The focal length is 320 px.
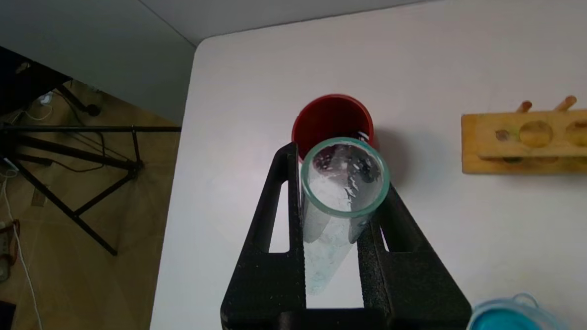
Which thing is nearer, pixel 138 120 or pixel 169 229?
pixel 169 229

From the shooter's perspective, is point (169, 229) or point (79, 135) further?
point (79, 135)

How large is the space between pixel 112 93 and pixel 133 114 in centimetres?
93.7

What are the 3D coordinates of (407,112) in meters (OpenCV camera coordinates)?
(0.137, -0.063, 0.382)

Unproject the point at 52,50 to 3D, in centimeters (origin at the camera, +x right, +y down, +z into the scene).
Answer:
(-48.3, -23.0, 64.3)

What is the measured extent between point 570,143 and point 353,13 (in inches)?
12.06

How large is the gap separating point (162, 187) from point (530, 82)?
4.929 ft

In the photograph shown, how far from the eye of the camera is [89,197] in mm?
1715

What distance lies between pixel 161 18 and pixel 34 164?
204.5cm

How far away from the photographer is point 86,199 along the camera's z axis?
1.718m

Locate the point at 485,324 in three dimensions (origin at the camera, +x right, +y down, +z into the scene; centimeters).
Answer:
(18.7, 15.5, 30.6)

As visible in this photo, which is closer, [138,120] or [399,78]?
[399,78]

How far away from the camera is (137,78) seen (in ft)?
2.436

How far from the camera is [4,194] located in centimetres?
204.7

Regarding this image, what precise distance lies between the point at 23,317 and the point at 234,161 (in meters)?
2.013

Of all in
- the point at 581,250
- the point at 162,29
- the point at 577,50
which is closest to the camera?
the point at 581,250

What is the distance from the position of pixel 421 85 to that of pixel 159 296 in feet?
1.488

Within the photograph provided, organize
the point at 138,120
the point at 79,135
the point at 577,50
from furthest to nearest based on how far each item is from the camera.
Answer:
the point at 79,135, the point at 138,120, the point at 577,50

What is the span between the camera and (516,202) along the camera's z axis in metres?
0.321

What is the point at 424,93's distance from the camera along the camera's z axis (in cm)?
37.9

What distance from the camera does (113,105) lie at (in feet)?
5.922

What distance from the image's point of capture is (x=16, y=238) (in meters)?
1.890

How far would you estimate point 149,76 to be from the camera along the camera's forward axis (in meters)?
0.727
